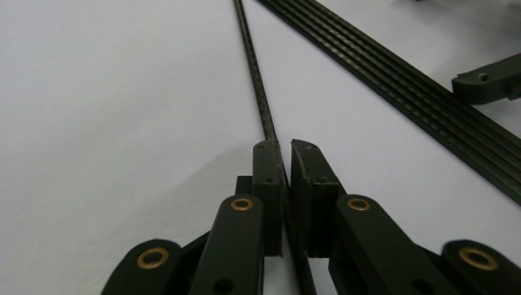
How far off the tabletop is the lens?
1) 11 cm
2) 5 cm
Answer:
1
